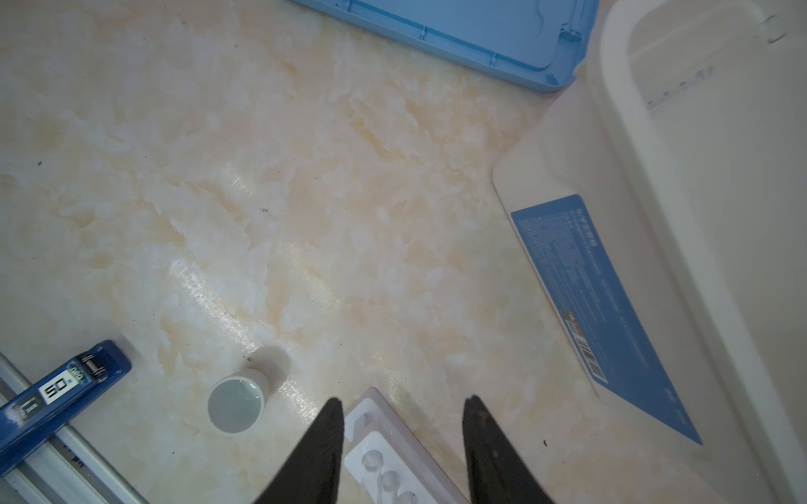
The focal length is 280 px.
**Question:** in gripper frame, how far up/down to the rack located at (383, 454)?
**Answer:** Move the gripper 6.0 in down.

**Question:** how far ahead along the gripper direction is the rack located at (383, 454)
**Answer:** 2.9 in in the pointing direction.

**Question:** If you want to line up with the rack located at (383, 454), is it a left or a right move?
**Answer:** Going by the photo, left.

